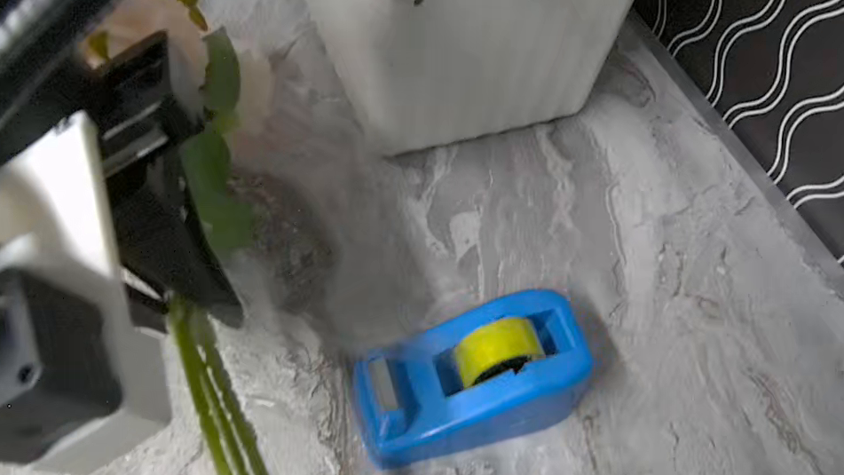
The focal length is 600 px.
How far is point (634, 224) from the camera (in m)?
0.40
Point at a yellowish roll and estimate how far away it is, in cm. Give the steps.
Position in the image: (502, 345)
Opposite edges: (455, 364), (536, 333)
Apparent span = √((536 − 455)² + (364 − 333)²) = 87 px
True span ≈ 4.1 cm
Depth = focal length × true span ÷ apparent span = 600 × 4.1 ÷ 87 = 28.3 cm
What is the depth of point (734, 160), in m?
0.45
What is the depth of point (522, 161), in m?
0.41
